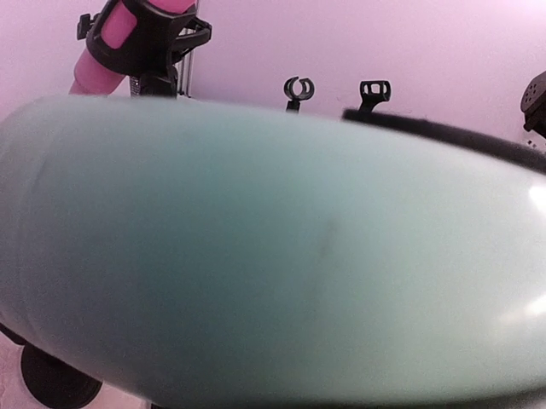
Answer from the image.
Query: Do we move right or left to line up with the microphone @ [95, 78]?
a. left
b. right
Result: a. left
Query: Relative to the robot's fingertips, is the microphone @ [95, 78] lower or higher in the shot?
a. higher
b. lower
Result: a. higher
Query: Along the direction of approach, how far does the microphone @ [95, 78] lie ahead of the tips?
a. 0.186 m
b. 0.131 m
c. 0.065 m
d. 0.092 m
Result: d. 0.092 m
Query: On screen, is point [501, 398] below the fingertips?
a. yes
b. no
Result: a. yes
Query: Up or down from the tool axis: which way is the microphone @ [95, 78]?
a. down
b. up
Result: b. up
